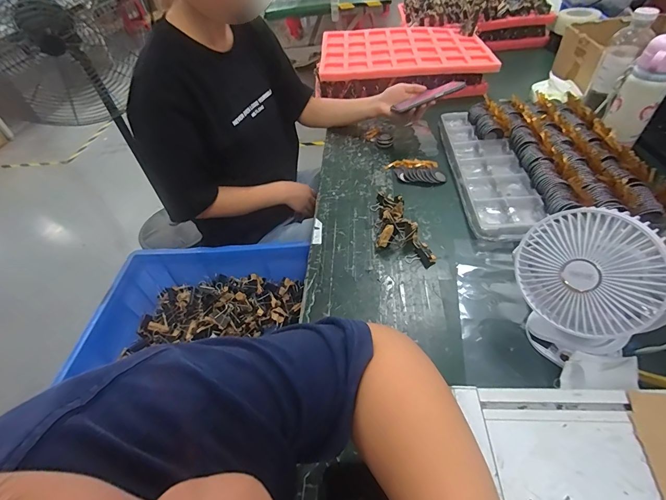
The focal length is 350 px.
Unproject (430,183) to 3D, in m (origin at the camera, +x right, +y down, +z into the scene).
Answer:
(0.207, -0.142, 0.737)

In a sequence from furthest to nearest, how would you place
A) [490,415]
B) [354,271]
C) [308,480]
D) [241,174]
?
1. [241,174]
2. [354,271]
3. [308,480]
4. [490,415]

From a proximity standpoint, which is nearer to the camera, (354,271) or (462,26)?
(354,271)

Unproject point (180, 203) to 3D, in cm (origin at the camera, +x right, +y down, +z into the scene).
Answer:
(-32.8, -9.9, 74.1)

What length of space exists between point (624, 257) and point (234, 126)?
700 mm

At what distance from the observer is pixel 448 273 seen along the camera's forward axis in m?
0.572

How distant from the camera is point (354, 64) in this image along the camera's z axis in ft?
3.343

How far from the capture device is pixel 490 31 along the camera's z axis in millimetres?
1201

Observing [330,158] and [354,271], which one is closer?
[354,271]

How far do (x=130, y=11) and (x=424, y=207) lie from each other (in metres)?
1.383

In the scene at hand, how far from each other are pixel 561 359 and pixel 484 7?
1261mm

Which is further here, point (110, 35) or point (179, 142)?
point (110, 35)

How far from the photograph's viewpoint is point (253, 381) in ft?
0.772

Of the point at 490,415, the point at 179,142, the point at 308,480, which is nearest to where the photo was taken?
the point at 490,415

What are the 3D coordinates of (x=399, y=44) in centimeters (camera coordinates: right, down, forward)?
(21.0, -64.5, 108.5)

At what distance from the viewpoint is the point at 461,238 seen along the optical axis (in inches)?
24.67

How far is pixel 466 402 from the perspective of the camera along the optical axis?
29.6cm

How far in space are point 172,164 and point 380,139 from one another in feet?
1.620

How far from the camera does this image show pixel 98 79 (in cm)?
126.3

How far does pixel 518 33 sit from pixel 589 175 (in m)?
0.880

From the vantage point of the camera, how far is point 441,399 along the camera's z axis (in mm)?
252

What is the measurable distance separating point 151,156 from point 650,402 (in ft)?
2.673

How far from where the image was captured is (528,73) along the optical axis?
4.020 ft
